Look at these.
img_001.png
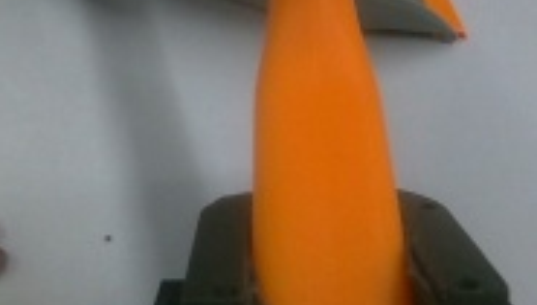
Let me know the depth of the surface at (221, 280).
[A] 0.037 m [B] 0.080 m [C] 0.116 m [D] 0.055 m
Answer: [B]
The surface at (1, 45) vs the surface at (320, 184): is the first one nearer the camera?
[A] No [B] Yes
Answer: [A]
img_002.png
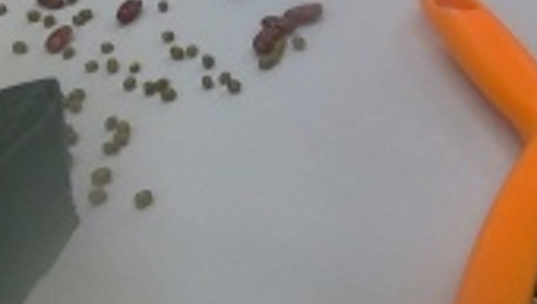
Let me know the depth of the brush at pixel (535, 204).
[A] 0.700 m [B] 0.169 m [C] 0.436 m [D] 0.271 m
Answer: [B]
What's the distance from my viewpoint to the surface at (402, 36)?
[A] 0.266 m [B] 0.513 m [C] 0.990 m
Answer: [A]
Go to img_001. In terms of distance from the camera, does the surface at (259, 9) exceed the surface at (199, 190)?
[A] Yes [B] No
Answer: [A]
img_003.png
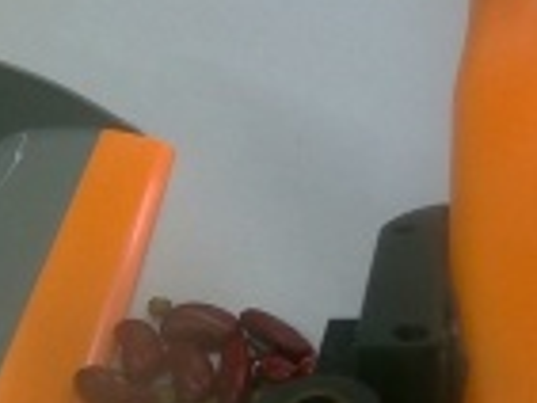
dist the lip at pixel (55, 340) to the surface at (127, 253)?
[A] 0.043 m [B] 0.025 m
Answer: [B]
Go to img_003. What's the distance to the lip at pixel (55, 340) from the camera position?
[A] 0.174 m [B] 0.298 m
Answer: [A]
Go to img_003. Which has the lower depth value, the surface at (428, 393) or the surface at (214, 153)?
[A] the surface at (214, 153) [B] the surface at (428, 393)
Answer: [B]
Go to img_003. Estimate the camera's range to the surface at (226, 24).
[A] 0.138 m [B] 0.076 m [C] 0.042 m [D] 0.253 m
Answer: [D]
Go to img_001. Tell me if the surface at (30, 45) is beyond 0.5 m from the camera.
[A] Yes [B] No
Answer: [B]
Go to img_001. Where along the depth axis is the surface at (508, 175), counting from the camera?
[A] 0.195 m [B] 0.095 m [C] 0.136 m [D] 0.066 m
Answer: [A]
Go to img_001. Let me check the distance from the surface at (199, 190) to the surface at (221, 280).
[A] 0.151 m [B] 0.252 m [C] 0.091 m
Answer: [C]
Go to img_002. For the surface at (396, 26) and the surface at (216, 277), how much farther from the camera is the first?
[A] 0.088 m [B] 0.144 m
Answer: [A]
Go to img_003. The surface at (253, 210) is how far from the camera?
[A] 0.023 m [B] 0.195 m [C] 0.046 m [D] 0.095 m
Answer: [B]
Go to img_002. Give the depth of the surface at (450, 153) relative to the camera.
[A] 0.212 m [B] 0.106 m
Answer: [A]
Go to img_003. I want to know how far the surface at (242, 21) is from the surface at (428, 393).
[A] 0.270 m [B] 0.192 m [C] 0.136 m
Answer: [B]
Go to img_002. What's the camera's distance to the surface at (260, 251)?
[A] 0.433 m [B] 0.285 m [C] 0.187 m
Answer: [C]
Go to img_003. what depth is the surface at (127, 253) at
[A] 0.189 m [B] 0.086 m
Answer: [A]
